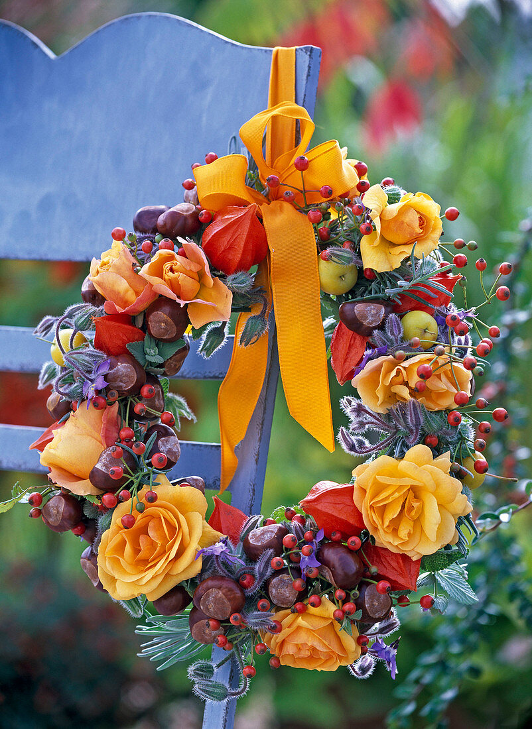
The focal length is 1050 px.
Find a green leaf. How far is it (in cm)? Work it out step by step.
Location: (456, 584)
Edges: (443, 569), (472, 604)
Size in the image = sqrt((472 - 443)**2 + (604 - 569)**2) = 45 px
Physical size ~ 2.6 cm
Distance from the camera = focal length * physical size / size in the image = 1050 * 2.6 / 45 = 60.7 cm
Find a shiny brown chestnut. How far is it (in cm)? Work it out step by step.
Location: (219, 597)
Edges: (194, 595), (245, 600)
Size in the image = sqrt((245 - 194)**2 + (600 - 595)**2) = 51 px
Physical size ~ 2.9 cm
Distance from the camera = focal length * physical size / size in the image = 1050 * 2.9 / 51 = 59.7 cm
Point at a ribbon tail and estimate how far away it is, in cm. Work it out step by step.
Location: (300, 319)
Edges: (280, 201), (328, 450)
Size in the image = sqrt((328 - 280)**2 + (450 - 201)**2) = 254 px
Physical size ~ 15.5 cm
Distance from the camera = focal length * physical size / size in the image = 1050 * 15.5 / 254 = 64.1 cm
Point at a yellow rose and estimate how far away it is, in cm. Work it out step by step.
Location: (154, 543)
Edges: (108, 591), (203, 495)
Size in the image = sqrt((203 - 108)**2 + (591 - 495)**2) = 135 px
Physical size ~ 7.7 cm
Distance from the camera = focal length * physical size / size in the image = 1050 * 7.7 / 135 = 59.9 cm
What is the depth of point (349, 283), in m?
0.634
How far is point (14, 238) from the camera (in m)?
0.792
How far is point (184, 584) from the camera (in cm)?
61.5
